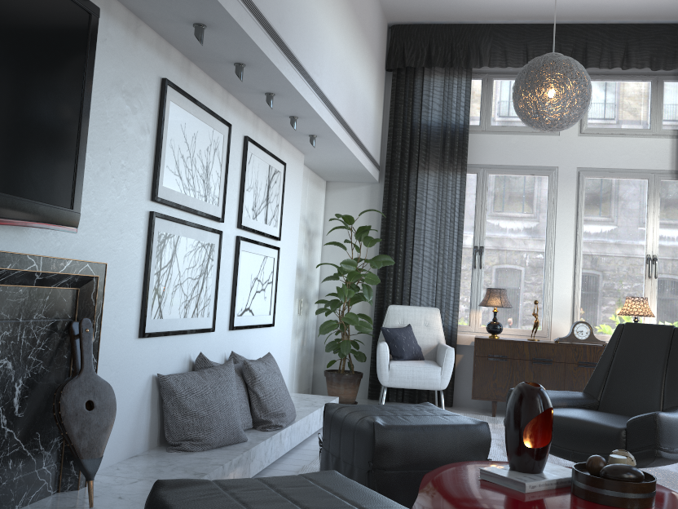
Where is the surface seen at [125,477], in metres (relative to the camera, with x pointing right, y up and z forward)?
(-0.78, -0.81, 2.67)

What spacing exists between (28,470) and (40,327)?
0.44m

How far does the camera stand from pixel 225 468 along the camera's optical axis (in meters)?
2.96

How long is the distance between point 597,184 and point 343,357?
8.52 feet

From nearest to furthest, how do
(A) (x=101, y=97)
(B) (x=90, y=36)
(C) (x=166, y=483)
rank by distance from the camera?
(C) (x=166, y=483) → (B) (x=90, y=36) → (A) (x=101, y=97)

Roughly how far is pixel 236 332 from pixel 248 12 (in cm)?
188

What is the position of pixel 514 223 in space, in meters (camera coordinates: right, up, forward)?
(1.51, 0.27, 6.16)

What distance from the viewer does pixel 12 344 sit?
2.16 meters

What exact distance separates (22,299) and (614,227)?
197 inches

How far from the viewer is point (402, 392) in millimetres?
6135

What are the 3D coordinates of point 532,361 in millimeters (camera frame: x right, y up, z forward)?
(1501, -830, 5557)

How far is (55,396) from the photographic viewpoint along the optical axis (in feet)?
7.56

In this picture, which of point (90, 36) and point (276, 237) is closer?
point (90, 36)

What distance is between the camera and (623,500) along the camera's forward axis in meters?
2.05

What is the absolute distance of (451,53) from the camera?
6.19 m

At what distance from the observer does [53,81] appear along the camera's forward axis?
2.13m

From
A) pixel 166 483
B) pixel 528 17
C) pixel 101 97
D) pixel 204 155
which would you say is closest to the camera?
pixel 166 483

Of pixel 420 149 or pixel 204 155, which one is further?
pixel 420 149

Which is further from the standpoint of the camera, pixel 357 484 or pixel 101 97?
pixel 101 97

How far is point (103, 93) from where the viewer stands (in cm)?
262

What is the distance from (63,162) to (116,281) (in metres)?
0.70

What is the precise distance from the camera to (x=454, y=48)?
618 centimetres

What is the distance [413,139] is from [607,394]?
3.14m
